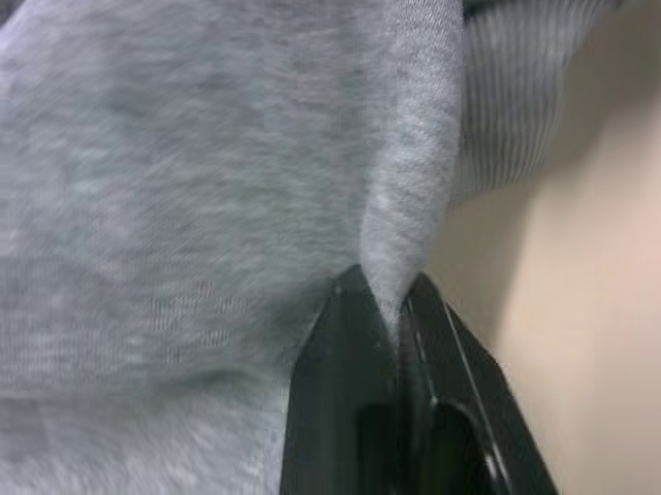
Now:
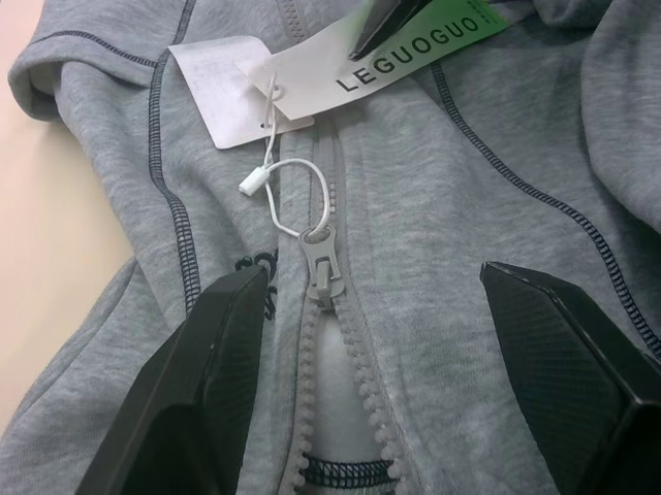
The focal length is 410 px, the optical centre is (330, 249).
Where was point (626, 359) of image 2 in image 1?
on the gripper
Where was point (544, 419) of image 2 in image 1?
on the gripper
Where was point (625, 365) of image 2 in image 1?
on the gripper
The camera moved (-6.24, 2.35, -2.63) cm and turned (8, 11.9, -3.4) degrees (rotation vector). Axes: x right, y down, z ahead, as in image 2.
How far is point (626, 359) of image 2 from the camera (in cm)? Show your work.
Same point in image 1: it moves with the camera, so can't triangulate
Estimated depth: about 6.1 cm
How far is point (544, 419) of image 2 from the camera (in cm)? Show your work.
Same point in image 1: it moves with the camera, so can't triangulate
Estimated depth: about 7.3 cm
